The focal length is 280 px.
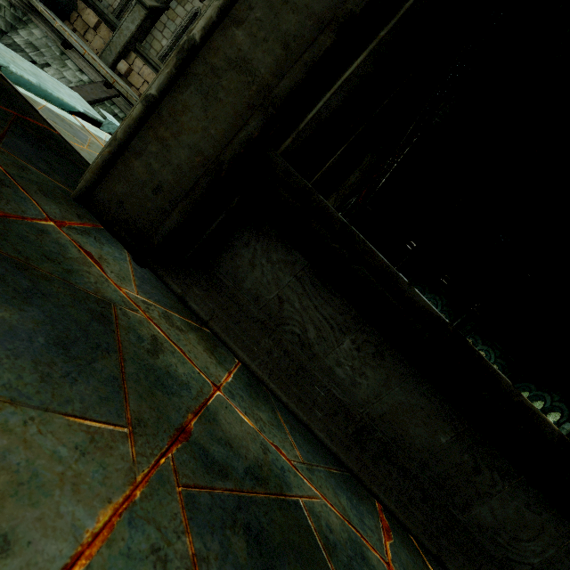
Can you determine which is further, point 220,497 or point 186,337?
point 186,337

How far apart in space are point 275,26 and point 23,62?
16.2 feet

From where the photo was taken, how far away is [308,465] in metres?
1.39

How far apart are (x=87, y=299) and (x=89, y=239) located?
1.59 ft

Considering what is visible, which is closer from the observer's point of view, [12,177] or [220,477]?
[220,477]

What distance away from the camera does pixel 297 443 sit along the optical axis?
1.46 meters

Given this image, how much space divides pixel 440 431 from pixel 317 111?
195cm

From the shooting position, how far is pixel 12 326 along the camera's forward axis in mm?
836

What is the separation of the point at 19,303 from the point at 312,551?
1.31 metres

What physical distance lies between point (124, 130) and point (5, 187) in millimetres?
608

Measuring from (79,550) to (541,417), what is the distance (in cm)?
194

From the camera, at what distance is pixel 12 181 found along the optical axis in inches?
52.7

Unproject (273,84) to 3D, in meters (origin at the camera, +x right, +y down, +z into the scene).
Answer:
(-0.06, -1.01, 1.43)

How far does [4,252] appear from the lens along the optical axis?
39.8 inches

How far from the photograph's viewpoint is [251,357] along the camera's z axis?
162cm

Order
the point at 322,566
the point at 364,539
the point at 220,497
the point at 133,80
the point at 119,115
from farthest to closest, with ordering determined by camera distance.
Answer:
1. the point at 133,80
2. the point at 119,115
3. the point at 364,539
4. the point at 322,566
5. the point at 220,497

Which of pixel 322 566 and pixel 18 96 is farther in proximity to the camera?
pixel 18 96

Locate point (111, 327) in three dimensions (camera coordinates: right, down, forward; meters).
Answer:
(-0.68, 0.17, 1.12)

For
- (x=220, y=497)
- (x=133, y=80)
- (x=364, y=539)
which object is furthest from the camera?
(x=133, y=80)

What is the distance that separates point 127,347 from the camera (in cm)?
110

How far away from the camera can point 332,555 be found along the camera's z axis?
108 cm

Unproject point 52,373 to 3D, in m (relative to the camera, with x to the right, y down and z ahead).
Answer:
(-0.67, 0.25, 0.82)

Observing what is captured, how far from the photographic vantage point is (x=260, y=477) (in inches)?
43.5
